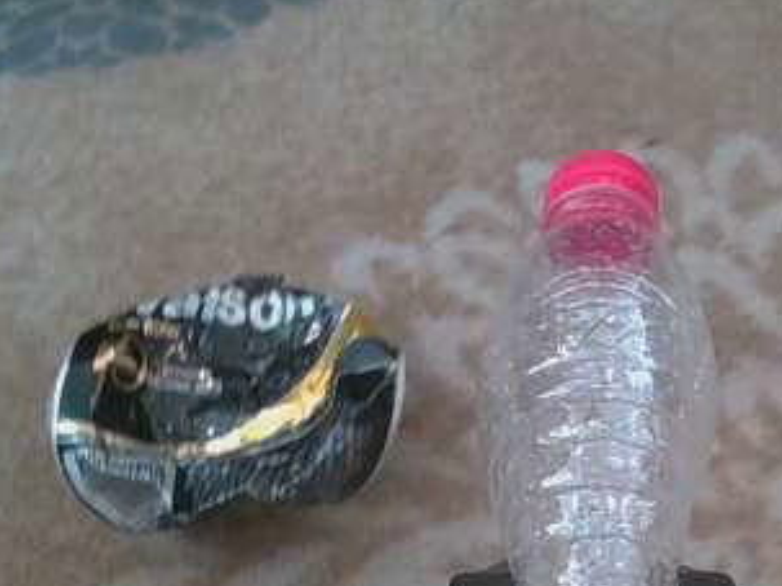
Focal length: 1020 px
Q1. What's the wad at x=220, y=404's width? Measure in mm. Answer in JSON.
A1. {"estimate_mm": 99}

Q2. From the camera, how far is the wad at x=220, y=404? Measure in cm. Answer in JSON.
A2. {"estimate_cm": 29.8}

